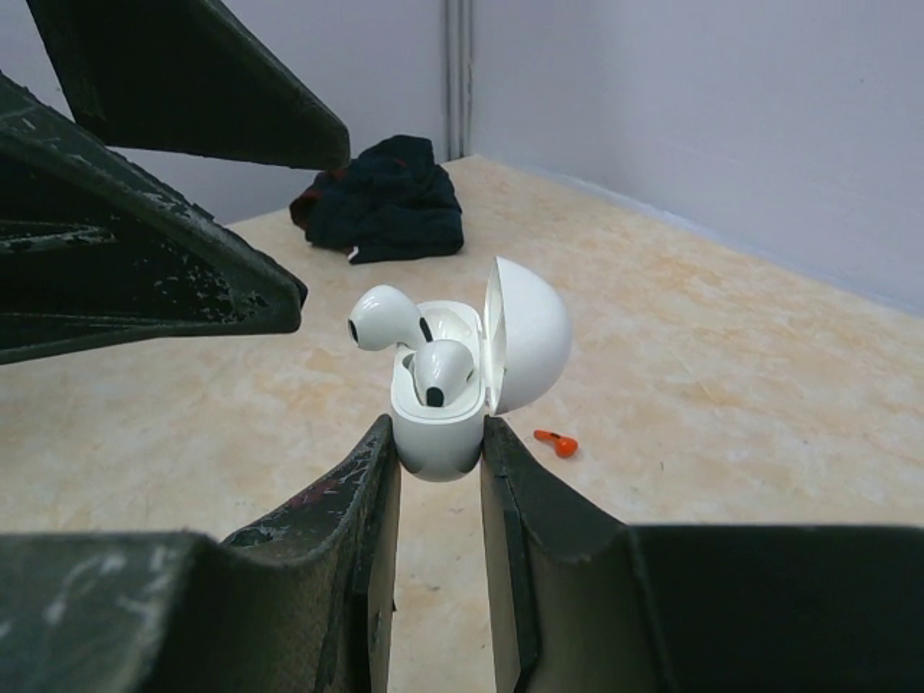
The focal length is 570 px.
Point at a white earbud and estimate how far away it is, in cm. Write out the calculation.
Pixel: (386, 318)
Endpoints: (349, 318), (421, 316)
Apparent size = sqrt((421 - 349)^2 + (318 - 316)^2) = 72 px
True size ≈ 1.7 cm
Distance = focal length * true size / apparent size = 570 * 1.7 / 72 = 13.5 cm
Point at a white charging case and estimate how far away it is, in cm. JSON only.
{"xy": [521, 342], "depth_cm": 11.2}
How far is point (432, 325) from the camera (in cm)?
14.0
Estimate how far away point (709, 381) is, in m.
0.45
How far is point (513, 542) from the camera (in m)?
0.08
